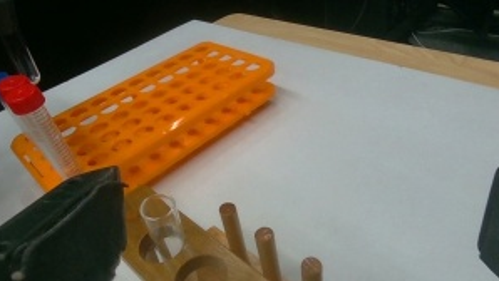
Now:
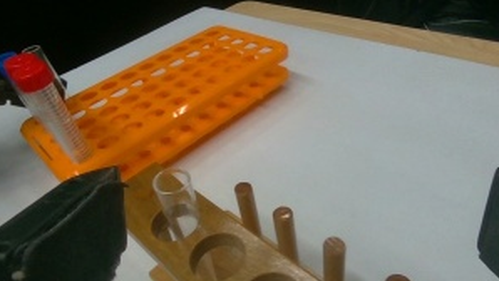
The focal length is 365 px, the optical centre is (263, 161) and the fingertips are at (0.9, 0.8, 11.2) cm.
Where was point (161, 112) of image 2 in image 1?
[151, 129]
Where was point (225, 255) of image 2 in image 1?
[209, 275]
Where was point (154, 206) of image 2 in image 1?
[142, 228]
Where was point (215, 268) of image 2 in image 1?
out of view
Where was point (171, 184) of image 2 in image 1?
[158, 209]
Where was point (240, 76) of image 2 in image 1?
[228, 92]
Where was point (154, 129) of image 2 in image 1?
[144, 145]
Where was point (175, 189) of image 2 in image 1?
[161, 214]
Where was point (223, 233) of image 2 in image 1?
[207, 254]
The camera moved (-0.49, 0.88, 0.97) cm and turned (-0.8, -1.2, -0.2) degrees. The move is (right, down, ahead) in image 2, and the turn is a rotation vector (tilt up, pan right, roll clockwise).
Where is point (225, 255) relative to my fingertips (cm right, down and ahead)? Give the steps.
Same point in image 1: (209, 275)
Lens distortion: small
With the camera's turn undone = (209, 275) rotated by (0.8, 1.2, 0.2) degrees = (217, 269)
Parallax in y = 269 − 255 = 14 px
Pixels from centre = 269 − 161 = 108 px
Depth = (focal length × move down − pixels from centre × move ahead) / parallax = (365 × 0.88 − 108 × 0.97) / 14 = (321.2 − 104.76) / 14 = 216.44 / 14 = 15.5 cm
Right of the camera = (x − centre x) × depth / focal length = (225 − 263) × 15.5 / 365 = -1.6 cm
Down from the camera = (y − centre y) × depth / focal length = (255 − 161) × 15.5 / 365 = 4.0 cm
Offset = (right, down, depth) − fingertips = (-1.6, 4.0, 15.5) − (0.9, 0.8, 11.2) = (-2.5, 3.2, 4.3) cm
Between the fingers? no
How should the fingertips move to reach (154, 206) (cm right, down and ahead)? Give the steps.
Same point in image 1: (142, 228)
Lens distortion: small
With the camera's turn undone = (142, 228) rotated by (0.8, 1.2, 0.2) degrees = (150, 222)
Parallax in y = 222 − 206 = 16 px
Pixels from centre = 222 − 161 = 61 px
Depth = (focal length × move down − pixels from centre × move ahead) / parallax = (365 × 0.88 − 61 × 0.97) / 16 = (321.2 − 59.17) / 16 = 262.03 / 16 = 16.4 cm
Right of the camera = (x − centre x) × depth / focal length = (154 − 263) × 16.4 / 365 = -4.9 cm
Down from the camera = (y − centre y) × depth / focal length = (206 − 161) × 16.4 / 365 = 2.0 cm
Offset = (right, down, depth) − fingertips = (-4.9, 2.0, 16.4) − (0.9, 0.8, 11.2) = (-5.8, 1.2, 5.2) cm
Between the fingers? no
